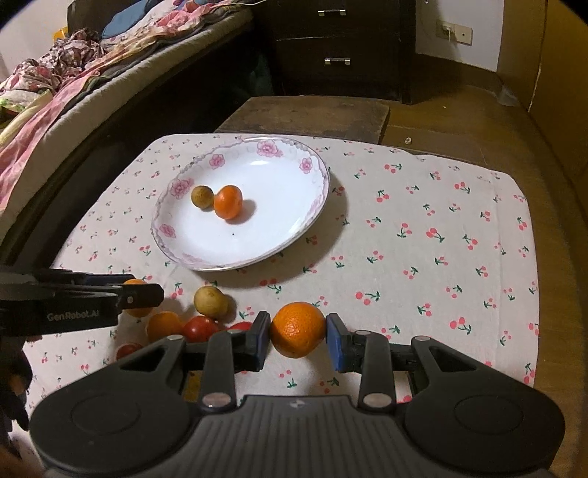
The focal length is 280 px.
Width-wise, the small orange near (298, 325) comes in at 3 cm.
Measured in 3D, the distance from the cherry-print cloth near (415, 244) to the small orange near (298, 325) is 16 cm.
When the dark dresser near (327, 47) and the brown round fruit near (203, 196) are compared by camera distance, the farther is the dark dresser.
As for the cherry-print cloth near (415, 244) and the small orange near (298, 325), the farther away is the cherry-print cloth.
